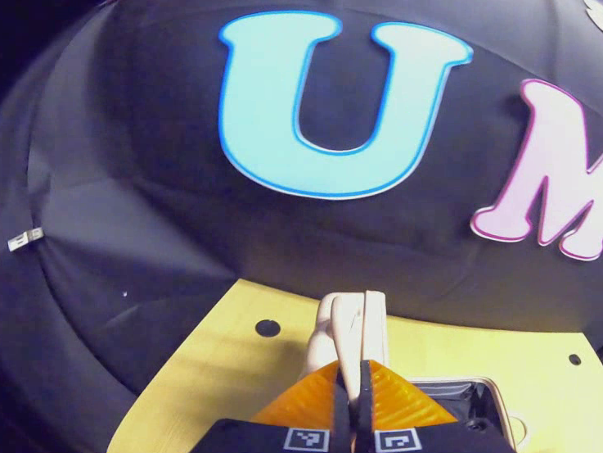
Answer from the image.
- camera-to-point (251, 201) distance: 435 mm
- point (281, 310) range from camera: 578 mm
- point (256, 164) distance from lens: 377 mm
